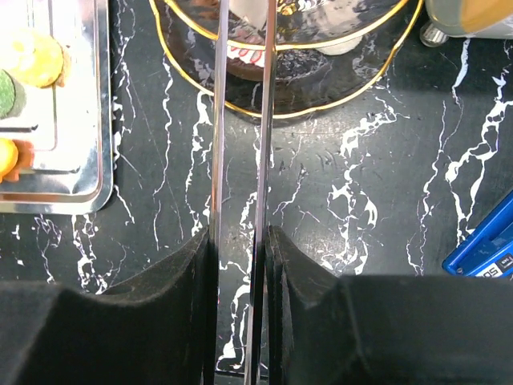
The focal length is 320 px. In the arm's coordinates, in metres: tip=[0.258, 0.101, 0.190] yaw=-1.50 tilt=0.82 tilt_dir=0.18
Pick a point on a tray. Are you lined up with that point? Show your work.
Tray: pixel (59, 124)
Going straight down, the gripper lands at: (263, 199)
Error right in the image ≈ -0.217 m
Error up in the image ≈ 0.077 m
Image right, in the arm's axes = (cos(yaw), sin(yaw)) = (cos(-1.50), sin(-1.50)) = (0.071, -0.997)
Image up, in the arm's axes = (-sin(yaw), cos(yaw)) = (0.997, 0.071)
Move = error right * image right + error up * image up = -0.217 * (0.071, -0.997) + 0.077 * (0.997, 0.071) = (0.061, 0.222) m
New position = tip + move = (0.258, 0.101) + (0.061, 0.222) = (0.319, 0.323) m
Length of the move = sqrt(0.061^2 + 0.222^2) = 0.230 m
Lined up (within 0.02 m)? 0.230 >= 0.02, so no
